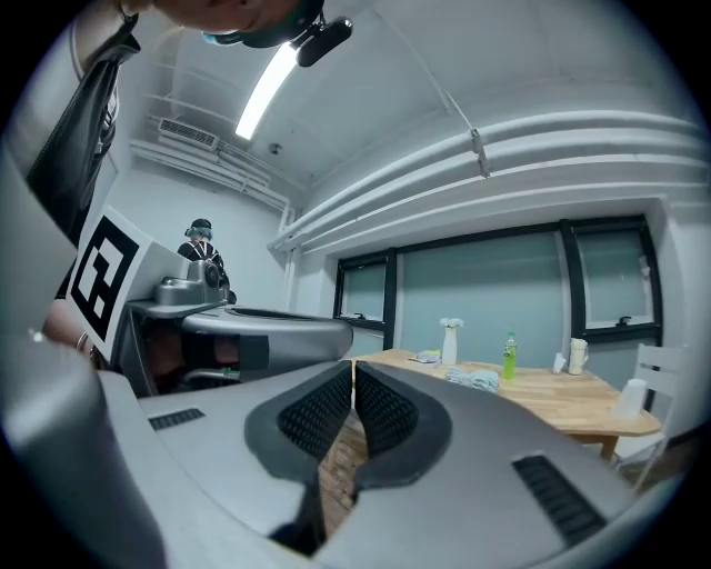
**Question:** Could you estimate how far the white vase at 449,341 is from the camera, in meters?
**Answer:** ~0.99 meters

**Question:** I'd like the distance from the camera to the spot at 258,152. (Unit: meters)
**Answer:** ~2.11 meters

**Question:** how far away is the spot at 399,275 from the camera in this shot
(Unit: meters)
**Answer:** ~1.90 meters

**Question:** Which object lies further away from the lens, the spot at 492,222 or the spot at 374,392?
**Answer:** The spot at 492,222

